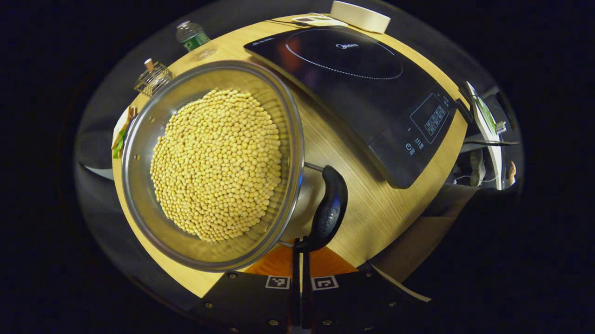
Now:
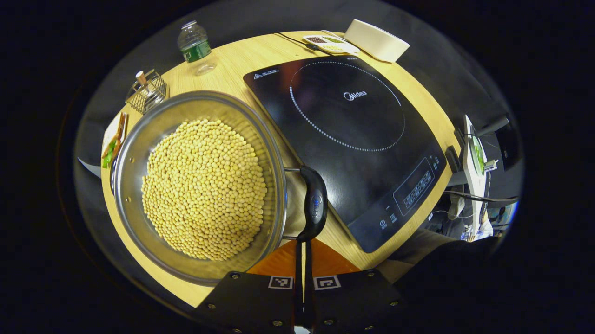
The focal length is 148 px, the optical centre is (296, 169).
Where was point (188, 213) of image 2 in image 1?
[191, 183]
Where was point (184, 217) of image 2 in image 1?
[187, 186]
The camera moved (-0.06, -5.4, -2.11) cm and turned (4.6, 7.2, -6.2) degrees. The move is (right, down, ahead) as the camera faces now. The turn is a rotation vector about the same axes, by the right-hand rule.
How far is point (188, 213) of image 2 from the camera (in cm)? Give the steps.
Match in image 1: (191, 183)
Lens distortion: too large to triangulate
Depth by eye ≈ 16.0 cm
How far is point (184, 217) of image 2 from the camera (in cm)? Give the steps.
Match in image 1: (187, 186)
Lens distortion: too large to triangulate
Depth by eye ≈ 15.7 cm
